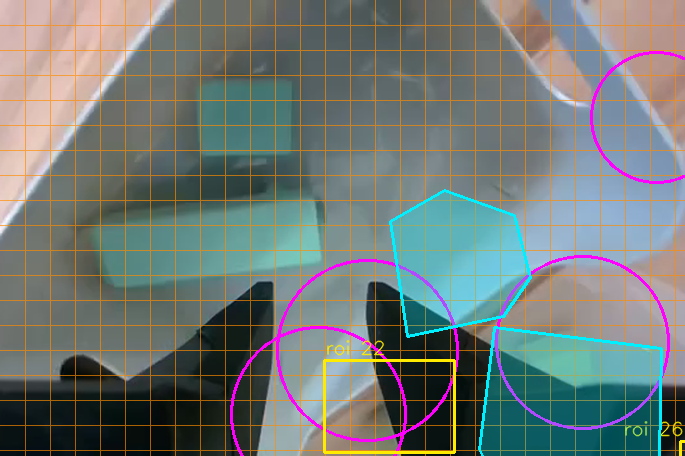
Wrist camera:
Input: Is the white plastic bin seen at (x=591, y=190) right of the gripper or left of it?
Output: right
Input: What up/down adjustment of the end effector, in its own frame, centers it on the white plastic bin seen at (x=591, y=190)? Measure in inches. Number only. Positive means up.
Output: 0.9
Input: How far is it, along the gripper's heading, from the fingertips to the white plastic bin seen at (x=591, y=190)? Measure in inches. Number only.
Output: 1.3
